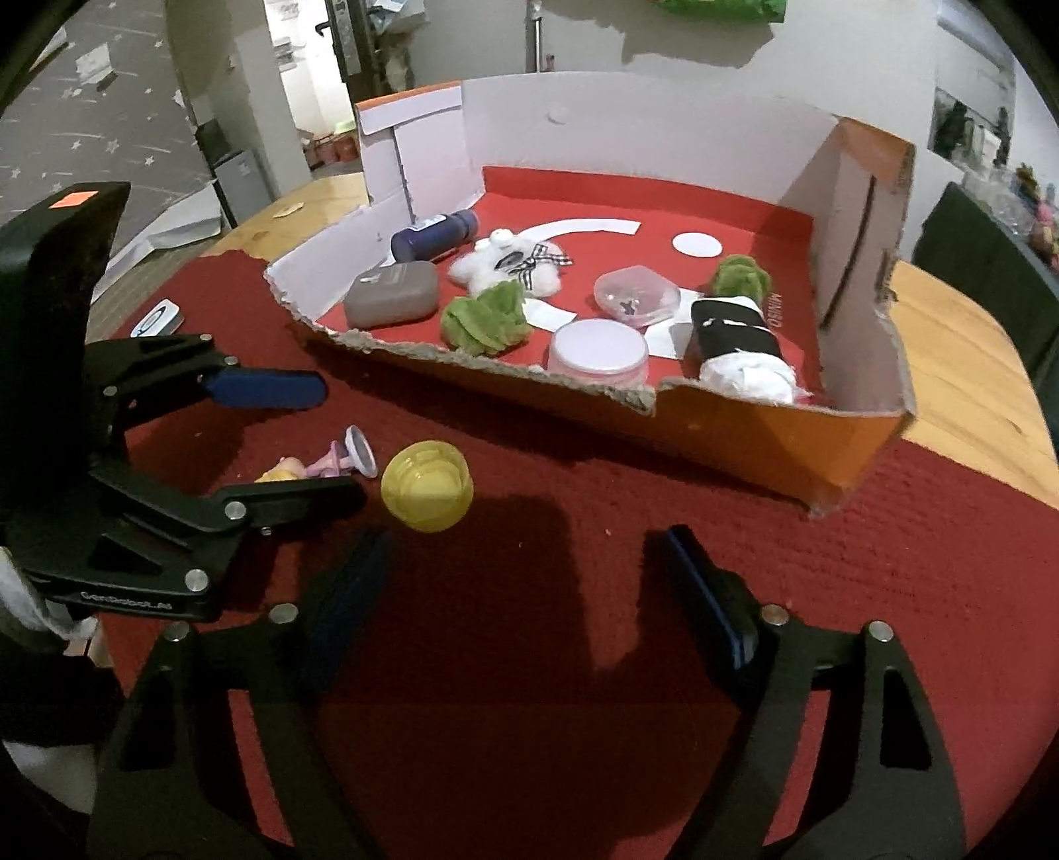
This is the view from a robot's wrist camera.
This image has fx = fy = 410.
the round white lid at <586, 344> span across (cm) = 3.8
distant one of the yellow bottle cap at <428, 488>, the cardboard box at <774, 169> = cardboard box
true distance the cardboard box at <774, 169> to the round white lid at <586, 344> (cm) = 19.1
